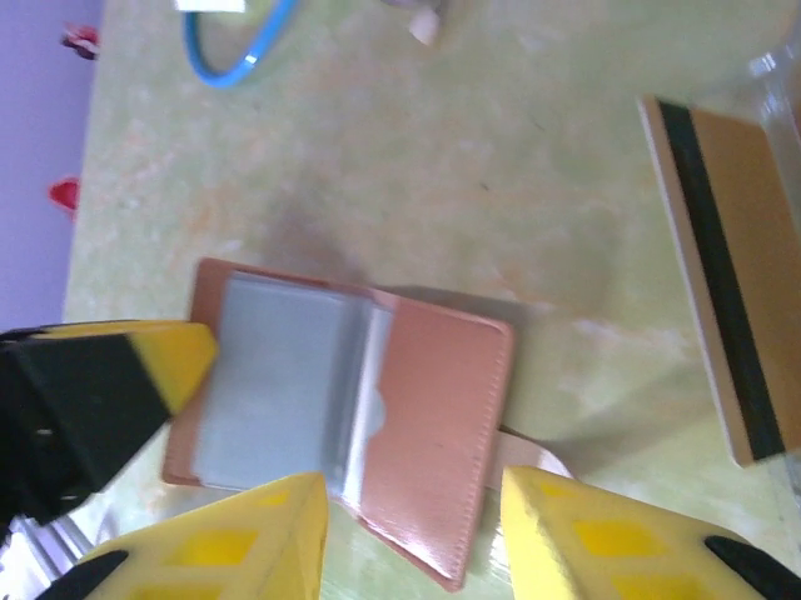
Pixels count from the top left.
The grey pockets at (269,375) is located 141 mm from the end effector's fingertips.
In the gripper's forward direction, the gap from the tips to the credit card at (756,238) measures 46 mm.
The in-plane displacement between the gripper axis and the credit card at (756,238) amounts to 86 mm to the right and 36 mm up.
